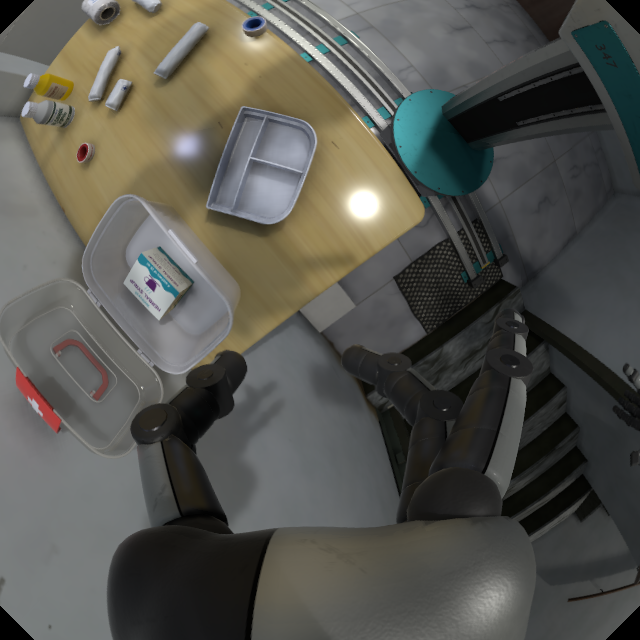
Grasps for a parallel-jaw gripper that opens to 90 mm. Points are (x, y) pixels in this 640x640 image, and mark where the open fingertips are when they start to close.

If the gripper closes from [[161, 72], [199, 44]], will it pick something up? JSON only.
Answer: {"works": false, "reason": "too_narrow"}

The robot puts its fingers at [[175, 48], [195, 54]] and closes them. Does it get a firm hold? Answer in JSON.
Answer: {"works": true}

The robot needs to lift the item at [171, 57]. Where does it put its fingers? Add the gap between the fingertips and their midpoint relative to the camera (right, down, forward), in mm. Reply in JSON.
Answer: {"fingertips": [[165, 54], [195, 62]], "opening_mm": 67, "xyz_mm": [-198, -371, 189]}

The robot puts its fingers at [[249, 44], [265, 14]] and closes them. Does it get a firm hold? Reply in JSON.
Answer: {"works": true}

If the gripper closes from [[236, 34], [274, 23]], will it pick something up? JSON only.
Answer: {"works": true}

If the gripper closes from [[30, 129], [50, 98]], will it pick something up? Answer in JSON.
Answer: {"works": true}

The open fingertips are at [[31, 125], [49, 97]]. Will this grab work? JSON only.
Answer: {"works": true}

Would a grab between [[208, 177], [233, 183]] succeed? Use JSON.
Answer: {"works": true}

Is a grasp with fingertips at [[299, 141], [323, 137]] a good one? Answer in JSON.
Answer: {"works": true}

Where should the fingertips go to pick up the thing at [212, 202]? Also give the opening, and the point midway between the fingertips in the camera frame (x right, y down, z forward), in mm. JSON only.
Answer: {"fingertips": [[210, 158], [242, 169]], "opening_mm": 48, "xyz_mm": [-118, -197, 270]}

